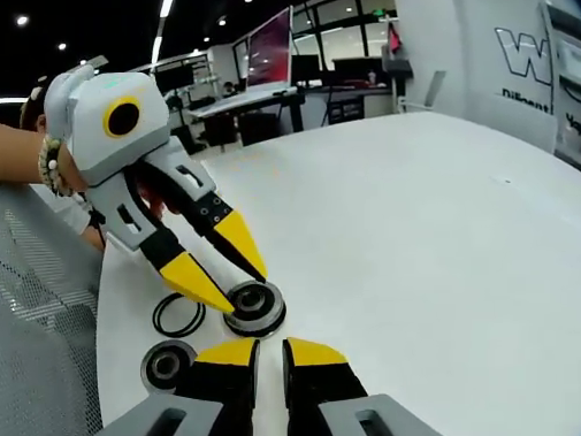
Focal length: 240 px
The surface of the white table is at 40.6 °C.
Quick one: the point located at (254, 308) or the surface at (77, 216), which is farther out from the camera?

surface at (77, 216)

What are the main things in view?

Grippers with yellow tips, round metal parts, black rings, a white table, a mesh chair and monitors

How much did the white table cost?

Can't tell from the photo

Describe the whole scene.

A gripper with yellow tips reaches towards a round metal part on a large white table, while another pair of yellow-tipped jaws shows at the bottom edge. Black rings and another round part lie nearby. Behind the table is an office-like room with desks, screens and ceiling lights.

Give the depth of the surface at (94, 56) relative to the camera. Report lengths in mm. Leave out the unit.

2359

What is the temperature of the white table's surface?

40.6 °C

